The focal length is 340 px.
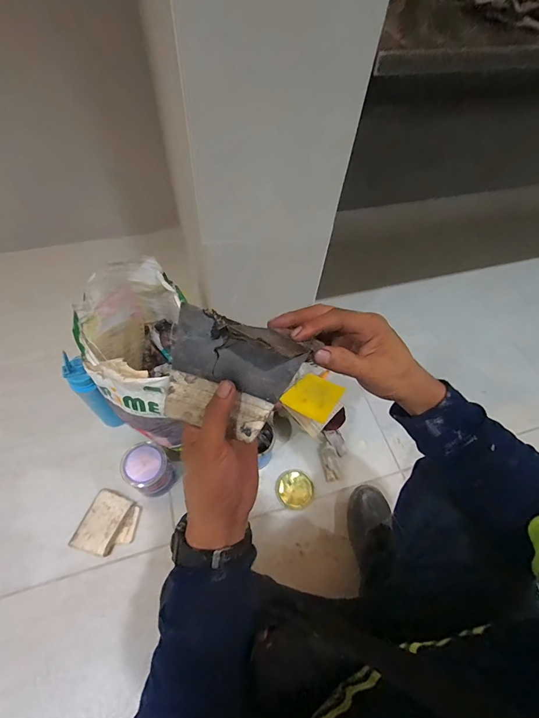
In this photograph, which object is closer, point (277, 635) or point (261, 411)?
point (261, 411)

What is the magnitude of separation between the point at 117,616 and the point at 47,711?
0.175 meters

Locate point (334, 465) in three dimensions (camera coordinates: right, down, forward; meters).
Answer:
(0.178, 0.288, 0.934)

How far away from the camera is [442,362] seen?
58.12 inches

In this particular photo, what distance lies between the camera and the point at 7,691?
2.196 ft

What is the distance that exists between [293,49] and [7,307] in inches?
50.25

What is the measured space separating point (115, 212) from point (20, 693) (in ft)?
4.199

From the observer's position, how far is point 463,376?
1.438 meters

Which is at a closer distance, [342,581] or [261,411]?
[261,411]

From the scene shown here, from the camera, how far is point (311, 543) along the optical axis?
2.757ft

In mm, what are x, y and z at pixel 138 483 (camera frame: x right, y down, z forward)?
(-293, 277, 768)

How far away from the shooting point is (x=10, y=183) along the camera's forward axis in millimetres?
1121

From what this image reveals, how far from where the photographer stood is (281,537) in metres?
0.838

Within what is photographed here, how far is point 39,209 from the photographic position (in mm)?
1186

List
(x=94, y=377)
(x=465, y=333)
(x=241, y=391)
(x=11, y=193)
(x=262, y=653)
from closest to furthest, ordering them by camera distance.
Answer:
(x=241, y=391) → (x=262, y=653) → (x=94, y=377) → (x=11, y=193) → (x=465, y=333)

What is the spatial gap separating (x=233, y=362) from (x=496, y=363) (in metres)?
1.405

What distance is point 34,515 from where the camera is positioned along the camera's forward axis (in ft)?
2.717

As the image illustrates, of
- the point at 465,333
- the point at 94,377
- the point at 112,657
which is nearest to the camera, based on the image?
the point at 94,377

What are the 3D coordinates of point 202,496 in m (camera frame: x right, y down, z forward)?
(-0.056, 0.114, 0.286)

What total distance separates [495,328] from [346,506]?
101.1cm

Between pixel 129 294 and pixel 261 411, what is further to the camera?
pixel 129 294

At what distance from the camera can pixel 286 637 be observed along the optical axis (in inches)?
14.16

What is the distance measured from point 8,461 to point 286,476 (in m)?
0.745
